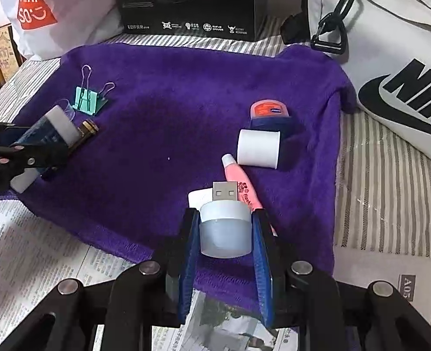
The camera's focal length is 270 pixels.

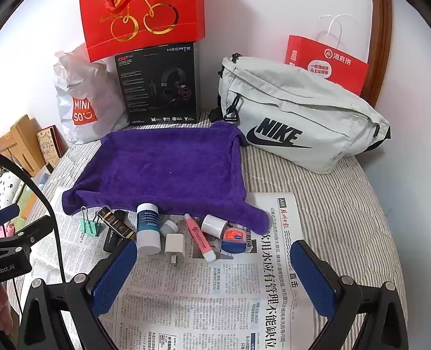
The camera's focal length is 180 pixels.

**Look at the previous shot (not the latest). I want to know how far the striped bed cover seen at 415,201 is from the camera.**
That's 18.5 cm.

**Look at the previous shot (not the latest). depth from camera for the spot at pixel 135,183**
Maybe 21.9 cm.

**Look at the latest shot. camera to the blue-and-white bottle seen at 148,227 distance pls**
Looks like 23.5 cm.

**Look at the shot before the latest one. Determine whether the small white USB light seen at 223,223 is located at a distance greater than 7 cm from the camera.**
yep

